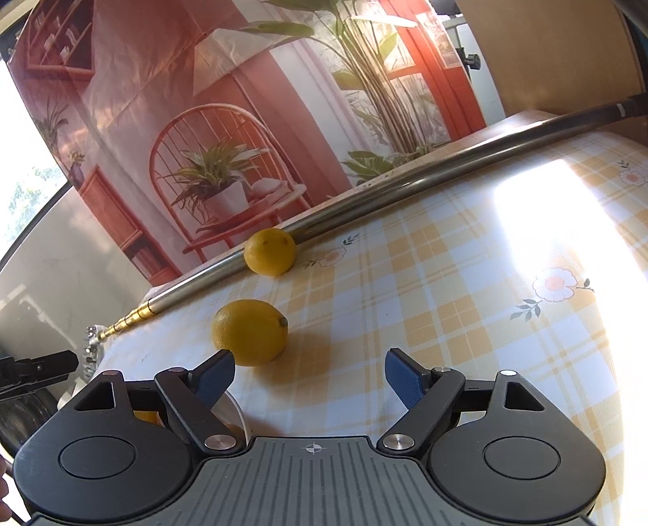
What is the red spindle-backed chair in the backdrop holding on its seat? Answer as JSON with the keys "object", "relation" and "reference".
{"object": "potted plant", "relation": "on", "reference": "red chair"}
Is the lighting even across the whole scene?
No, there is a very bright, washed-out patch of light on the right side.
From this vantage point, how far off is the checked tablecloth near (546, 209), in metres?
~0.188 metres
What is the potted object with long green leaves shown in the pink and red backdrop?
It is a leafy houseplant in a pale pot.
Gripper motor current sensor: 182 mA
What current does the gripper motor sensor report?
The gripper motor current sensor reports 182 mA.
